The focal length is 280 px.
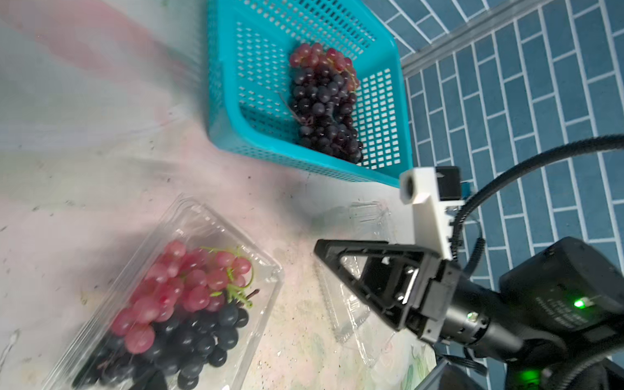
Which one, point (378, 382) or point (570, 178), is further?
point (570, 178)

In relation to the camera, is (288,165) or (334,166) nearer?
(334,166)

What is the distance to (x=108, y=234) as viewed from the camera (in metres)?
0.24

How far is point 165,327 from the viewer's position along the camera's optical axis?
0.21 m

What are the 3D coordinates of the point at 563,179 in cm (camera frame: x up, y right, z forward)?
(2.7, 50.8, 57.9)

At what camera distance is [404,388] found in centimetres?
53.8

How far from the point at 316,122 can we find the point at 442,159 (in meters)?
0.45

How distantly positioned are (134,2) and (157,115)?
115 mm

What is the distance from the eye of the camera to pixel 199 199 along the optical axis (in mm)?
306

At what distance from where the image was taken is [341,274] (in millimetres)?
244

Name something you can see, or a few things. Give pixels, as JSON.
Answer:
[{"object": "clear thin plastic clamshell container", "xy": [207, 231]}, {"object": "teal perforated basket", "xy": [217, 55]}]

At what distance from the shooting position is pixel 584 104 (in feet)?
1.86

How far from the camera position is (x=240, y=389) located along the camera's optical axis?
299 mm

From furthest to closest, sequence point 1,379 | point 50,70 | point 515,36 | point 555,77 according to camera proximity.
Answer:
point 515,36 > point 555,77 > point 50,70 > point 1,379

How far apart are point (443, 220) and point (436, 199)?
0.02 meters

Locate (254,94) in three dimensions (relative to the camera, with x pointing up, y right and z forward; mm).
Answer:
(129, -82, 393)

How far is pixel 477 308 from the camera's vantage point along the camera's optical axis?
0.23m

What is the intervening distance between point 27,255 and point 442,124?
805 millimetres
